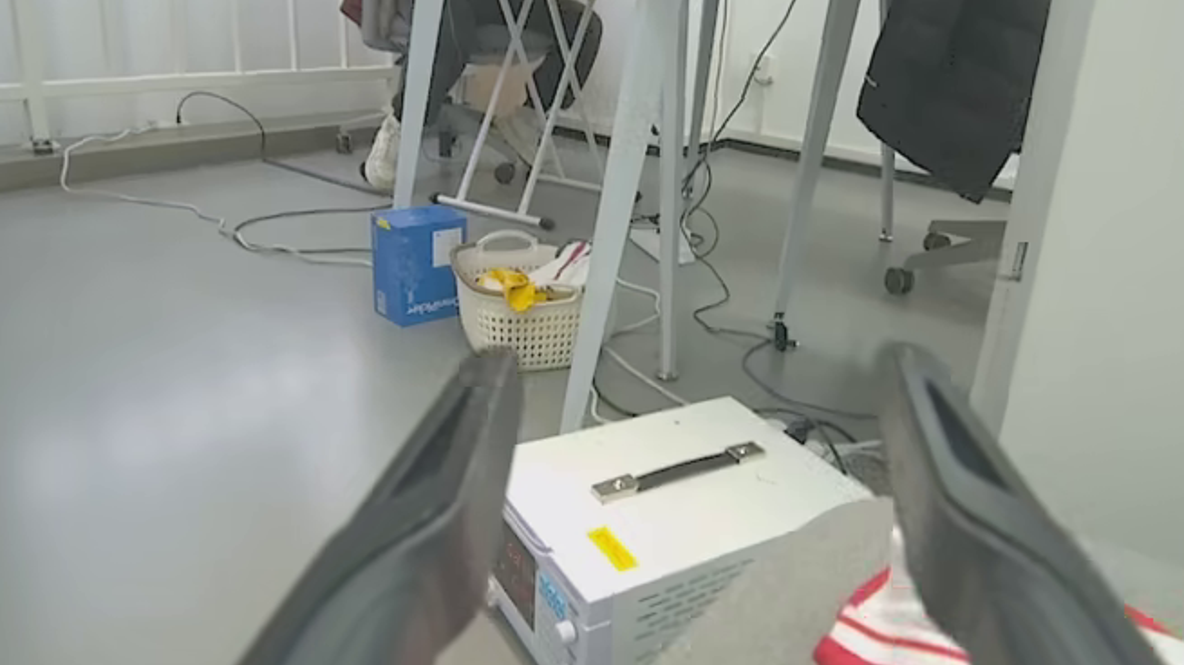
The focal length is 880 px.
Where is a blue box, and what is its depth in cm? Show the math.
Location: (416, 232)
Edge pixels: (418, 206), (418, 324)
Apparent size = 324 − 206 = 118 px
Physical size ≈ 20.2 cm
Depth = focal length × physical size ÷ apparent size = 880 × 20.2 ÷ 118 = 150.6 cm
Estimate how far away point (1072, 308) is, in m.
0.67
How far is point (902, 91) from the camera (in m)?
1.65
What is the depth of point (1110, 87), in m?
0.61
